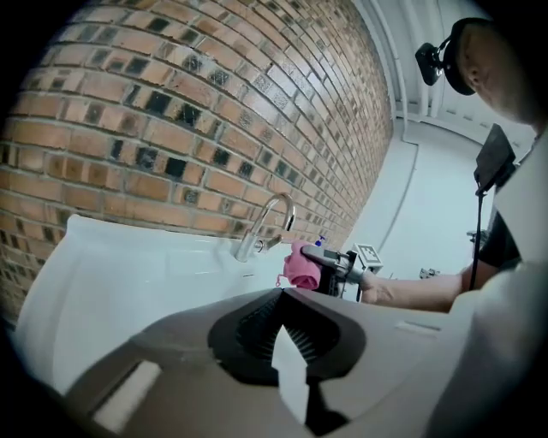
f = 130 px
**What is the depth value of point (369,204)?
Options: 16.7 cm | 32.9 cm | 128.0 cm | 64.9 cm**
128.0 cm

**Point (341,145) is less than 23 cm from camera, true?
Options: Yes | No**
No

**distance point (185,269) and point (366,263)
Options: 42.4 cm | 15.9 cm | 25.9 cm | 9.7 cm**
42.4 cm

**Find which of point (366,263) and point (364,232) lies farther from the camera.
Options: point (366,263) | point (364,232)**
point (364,232)

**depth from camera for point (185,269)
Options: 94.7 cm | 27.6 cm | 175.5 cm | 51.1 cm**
27.6 cm

